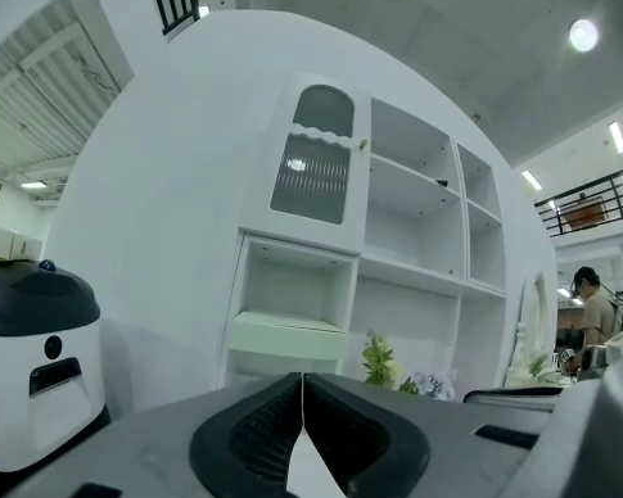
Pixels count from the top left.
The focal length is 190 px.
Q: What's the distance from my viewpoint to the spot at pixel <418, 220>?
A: roughly 84.0 cm
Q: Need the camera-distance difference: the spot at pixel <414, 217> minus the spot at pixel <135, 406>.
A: roughly 42.5 cm
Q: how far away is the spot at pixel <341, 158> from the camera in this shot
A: roughly 52.0 cm
